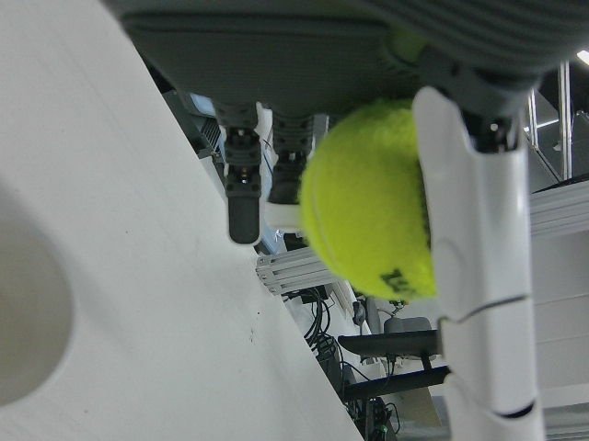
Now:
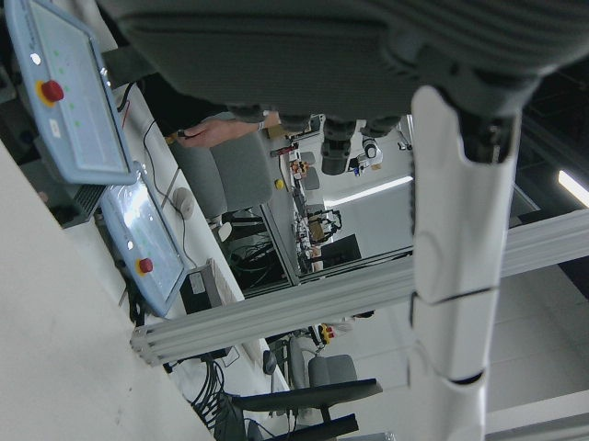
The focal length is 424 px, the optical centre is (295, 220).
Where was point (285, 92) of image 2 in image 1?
on the gripper
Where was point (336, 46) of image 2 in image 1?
on the gripper
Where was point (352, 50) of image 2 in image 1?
on the gripper
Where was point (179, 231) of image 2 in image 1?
hidden
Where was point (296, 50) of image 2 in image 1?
on the gripper
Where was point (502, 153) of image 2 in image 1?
on the gripper
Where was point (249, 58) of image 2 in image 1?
on the gripper
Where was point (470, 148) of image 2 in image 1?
on the gripper
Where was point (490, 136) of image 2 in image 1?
on the gripper
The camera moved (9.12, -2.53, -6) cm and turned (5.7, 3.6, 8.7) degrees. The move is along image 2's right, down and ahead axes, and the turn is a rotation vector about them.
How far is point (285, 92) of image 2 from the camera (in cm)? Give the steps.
Same point in image 1: it moves with the camera, so can't triangulate
Estimated depth ≈ 7.8 cm
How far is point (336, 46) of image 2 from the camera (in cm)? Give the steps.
Same point in image 1: it moves with the camera, so can't triangulate
Estimated depth ≈ 7.0 cm
